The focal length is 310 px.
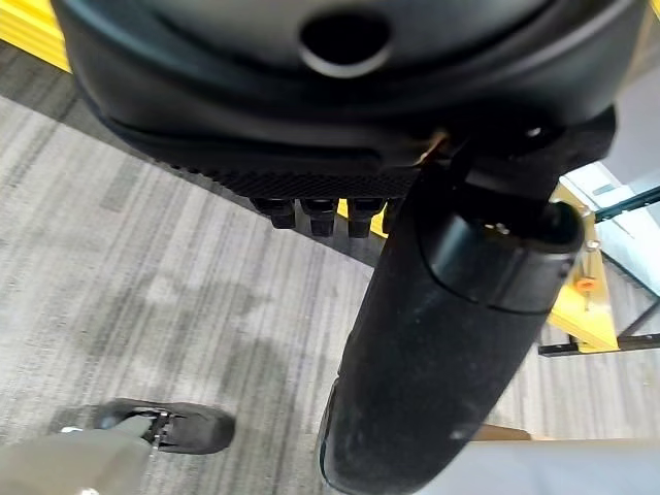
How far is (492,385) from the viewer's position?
0.066 meters

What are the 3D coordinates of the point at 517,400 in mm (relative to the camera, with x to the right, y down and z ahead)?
(484, 387, 877)

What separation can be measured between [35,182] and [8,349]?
10.43 inches

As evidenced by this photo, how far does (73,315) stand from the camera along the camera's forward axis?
47.8 centimetres

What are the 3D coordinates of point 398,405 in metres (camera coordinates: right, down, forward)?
(0.012, 0.033, 0.071)

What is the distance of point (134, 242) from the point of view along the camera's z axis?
0.545m

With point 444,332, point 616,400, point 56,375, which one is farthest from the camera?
point 616,400

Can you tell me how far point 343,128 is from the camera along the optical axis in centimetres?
5.4

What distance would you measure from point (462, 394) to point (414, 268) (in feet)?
0.100

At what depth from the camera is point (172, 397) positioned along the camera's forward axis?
506 millimetres

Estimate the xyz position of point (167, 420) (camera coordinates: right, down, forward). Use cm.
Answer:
(-28.1, 24.6, 48.7)

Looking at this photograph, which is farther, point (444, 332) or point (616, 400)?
point (616, 400)

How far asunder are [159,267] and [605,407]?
1.525 m

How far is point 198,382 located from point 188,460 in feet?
0.379

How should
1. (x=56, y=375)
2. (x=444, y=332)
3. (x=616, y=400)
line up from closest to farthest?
1. (x=444, y=332)
2. (x=56, y=375)
3. (x=616, y=400)

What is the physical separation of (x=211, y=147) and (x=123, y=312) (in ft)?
1.878

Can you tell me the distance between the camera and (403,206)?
63mm

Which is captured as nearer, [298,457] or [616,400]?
[298,457]

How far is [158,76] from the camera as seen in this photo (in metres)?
0.046

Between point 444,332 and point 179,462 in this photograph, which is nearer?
point 444,332

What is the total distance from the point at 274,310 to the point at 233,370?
132 millimetres

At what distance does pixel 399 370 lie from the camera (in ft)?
0.224

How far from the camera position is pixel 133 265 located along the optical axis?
1.757 feet
